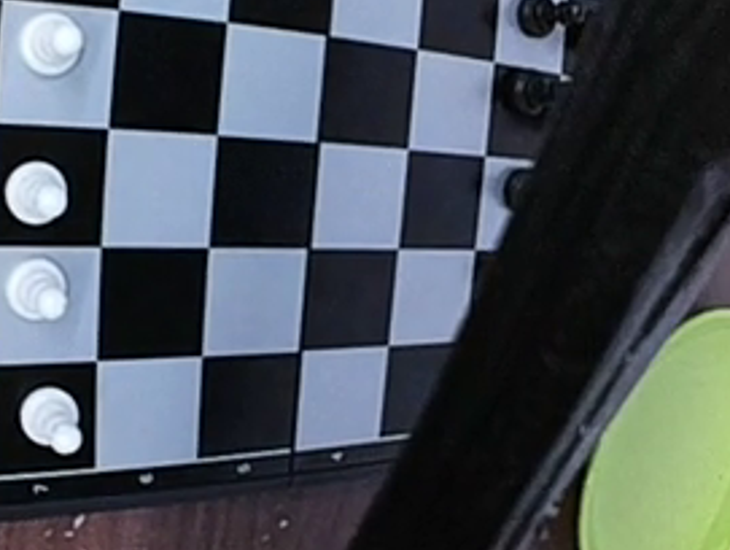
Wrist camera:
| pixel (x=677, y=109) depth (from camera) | 4.5 cm |
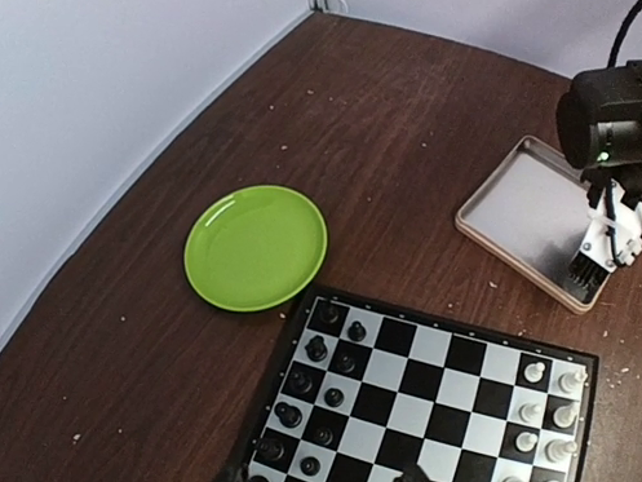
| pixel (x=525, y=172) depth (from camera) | 46.8 cm |
